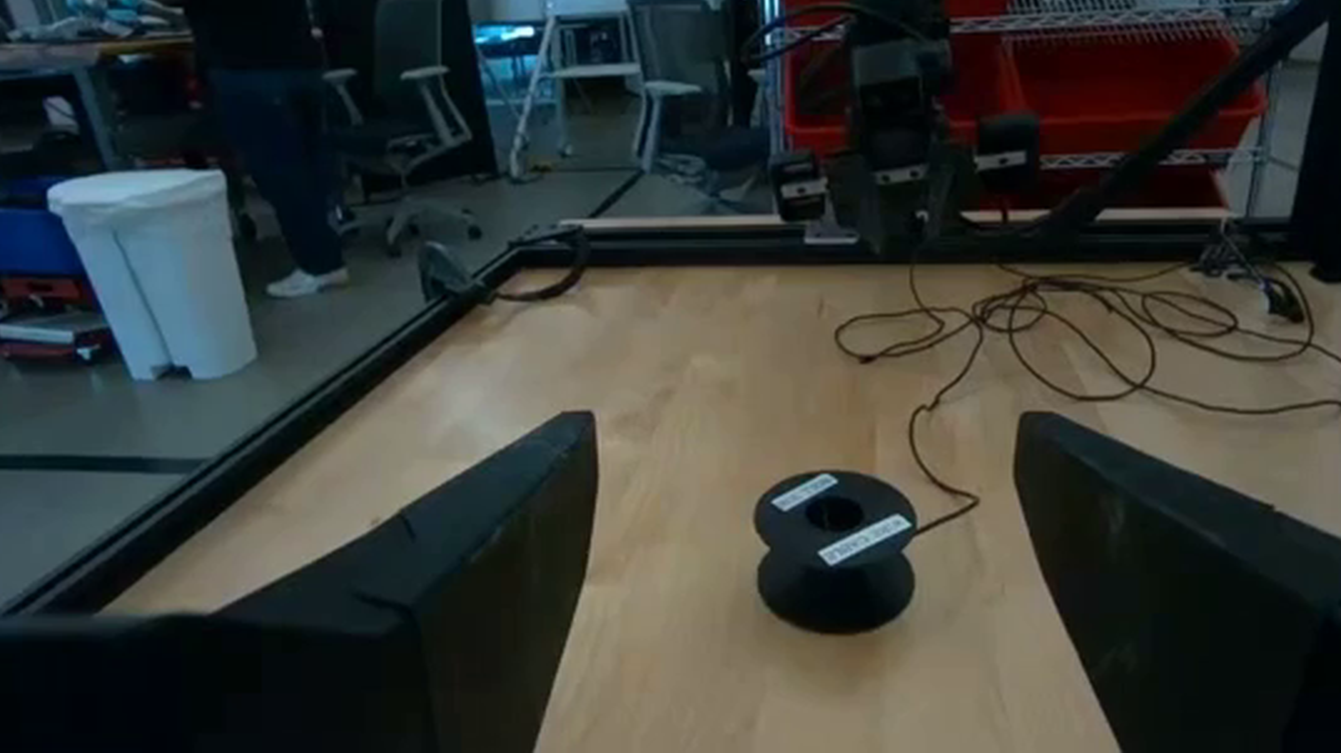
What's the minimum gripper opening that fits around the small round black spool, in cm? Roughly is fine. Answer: 5 centimetres
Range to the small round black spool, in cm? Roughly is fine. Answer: 33 centimetres
